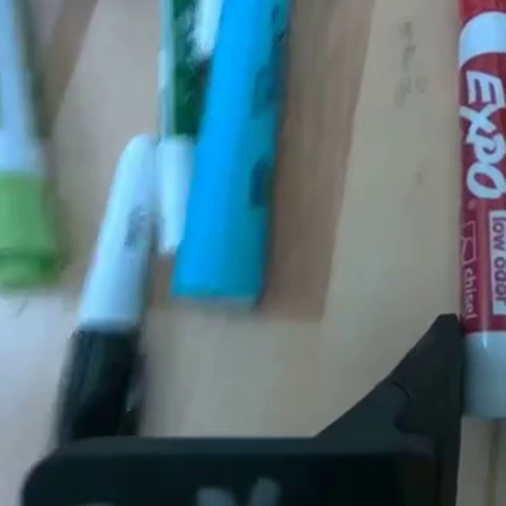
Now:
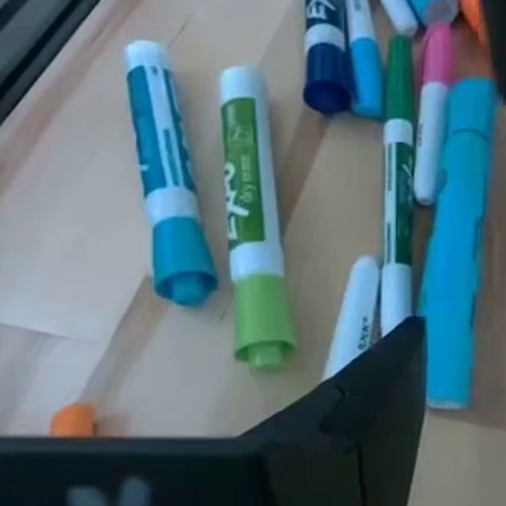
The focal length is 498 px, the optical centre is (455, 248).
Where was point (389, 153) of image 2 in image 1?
[163, 2]
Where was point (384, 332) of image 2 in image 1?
[162, 222]
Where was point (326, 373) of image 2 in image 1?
[91, 279]
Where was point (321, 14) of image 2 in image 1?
out of view
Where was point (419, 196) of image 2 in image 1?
[202, 51]
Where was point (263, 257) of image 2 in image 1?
out of view
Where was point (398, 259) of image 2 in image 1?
[178, 130]
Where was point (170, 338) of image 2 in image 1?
out of view
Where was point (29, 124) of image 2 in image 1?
out of view
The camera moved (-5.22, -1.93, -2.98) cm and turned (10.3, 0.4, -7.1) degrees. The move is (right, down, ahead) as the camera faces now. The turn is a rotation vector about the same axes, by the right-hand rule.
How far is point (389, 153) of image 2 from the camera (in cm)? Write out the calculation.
In image 1: (163, 2)
Lens distortion: small
Without the rotation = (163, 2) rotated by (-10.3, -0.4, 7.1) degrees = (205, 73)
Parallax in x = 205 − 389 = -184 px
Pixels from centre = 205 − 455 = -250 px
Depth = (focal length × move right − pixels from centre × move ahead) ÷ parallax = (498 × (-5.22) − (-250) × (-2.98)) ÷ (-184) = (-2599.56 − 745) ÷ (-184) = -3344.56 ÷ (-184) = 18.2 cm
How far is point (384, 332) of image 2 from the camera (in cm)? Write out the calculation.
In image 1: (162, 222)
Lens distortion: small
Without the rotation = (162, 222) rotated by (-10.3, -0.4, 7.1) degrees = (157, 275)
Parallax in x = 157 − 384 = -227 px
Pixels from centre = 157 − 455 = -298 px
Depth = (focal length × move right − pixels from centre × move ahead) ÷ parallax = (498 × (-5.22) − (-298) × (-2.98)) ÷ (-227) = (-2599.56 − 888.04) ÷ (-227) = -3487.6 ÷ (-227) = 15.4 cm
